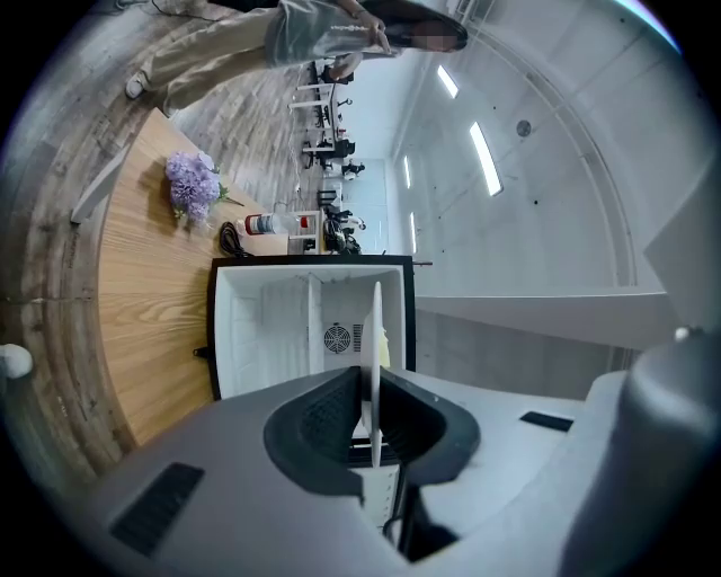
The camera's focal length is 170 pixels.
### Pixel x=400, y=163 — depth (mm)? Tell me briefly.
The z-distance from the camera to pixel x=400, y=163 is 5155mm.

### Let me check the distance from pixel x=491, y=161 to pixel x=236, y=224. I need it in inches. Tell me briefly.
Measured point to point, pixel x=491, y=161 and pixel x=236, y=224 are 102.3in apart.

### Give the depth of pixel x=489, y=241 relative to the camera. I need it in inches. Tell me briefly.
The estimated depth of pixel x=489, y=241 from the camera is 104.9in.

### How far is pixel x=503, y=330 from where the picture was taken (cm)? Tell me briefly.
Pixel x=503, y=330 has a depth from the camera of 229.8cm.

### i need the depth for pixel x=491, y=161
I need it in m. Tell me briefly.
In camera coordinates, pixel x=491, y=161 has a depth of 1.493m.

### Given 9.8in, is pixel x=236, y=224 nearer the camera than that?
No.

